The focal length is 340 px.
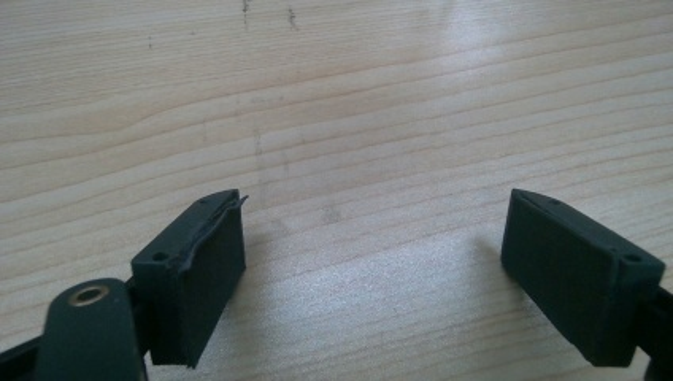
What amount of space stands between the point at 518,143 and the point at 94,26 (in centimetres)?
18.5

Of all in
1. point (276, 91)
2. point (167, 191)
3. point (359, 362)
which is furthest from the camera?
point (276, 91)

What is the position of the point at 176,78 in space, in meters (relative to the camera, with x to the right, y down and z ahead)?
(-0.066, -0.047, 0.143)

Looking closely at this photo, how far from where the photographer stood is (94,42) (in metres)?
0.148

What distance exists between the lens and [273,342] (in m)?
0.098

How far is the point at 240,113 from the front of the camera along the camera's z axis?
0.444 feet

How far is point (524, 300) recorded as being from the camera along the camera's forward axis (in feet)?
0.339

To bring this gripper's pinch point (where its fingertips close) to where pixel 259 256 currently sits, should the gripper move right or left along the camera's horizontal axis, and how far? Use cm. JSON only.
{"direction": "left", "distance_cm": 3.5}

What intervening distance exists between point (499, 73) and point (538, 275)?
0.324ft

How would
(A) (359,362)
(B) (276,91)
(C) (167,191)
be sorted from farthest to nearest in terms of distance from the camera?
(B) (276,91)
(C) (167,191)
(A) (359,362)

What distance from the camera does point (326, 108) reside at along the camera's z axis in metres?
0.136

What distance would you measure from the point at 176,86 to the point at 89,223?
6.2cm

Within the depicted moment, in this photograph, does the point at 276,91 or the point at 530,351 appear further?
the point at 276,91

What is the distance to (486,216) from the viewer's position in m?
0.116

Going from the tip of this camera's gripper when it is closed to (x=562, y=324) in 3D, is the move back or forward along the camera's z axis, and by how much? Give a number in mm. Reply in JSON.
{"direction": "back", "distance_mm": 40}

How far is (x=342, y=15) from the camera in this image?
0.161 m

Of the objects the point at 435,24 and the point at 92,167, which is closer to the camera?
the point at 92,167

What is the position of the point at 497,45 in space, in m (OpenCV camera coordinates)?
(0.073, -0.065, 0.153)

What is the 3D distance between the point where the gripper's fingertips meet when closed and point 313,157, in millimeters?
29

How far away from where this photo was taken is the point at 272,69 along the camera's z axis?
0.479 feet

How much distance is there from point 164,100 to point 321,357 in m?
0.113

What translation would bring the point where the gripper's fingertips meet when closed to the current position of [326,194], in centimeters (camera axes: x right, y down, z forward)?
(-1.4, -0.5, 0.7)

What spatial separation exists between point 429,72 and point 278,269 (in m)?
0.102

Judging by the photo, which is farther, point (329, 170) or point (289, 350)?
point (329, 170)

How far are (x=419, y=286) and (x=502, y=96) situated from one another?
0.287 feet

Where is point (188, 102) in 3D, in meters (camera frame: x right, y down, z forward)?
(-0.059, -0.035, 0.138)

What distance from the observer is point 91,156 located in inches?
4.97
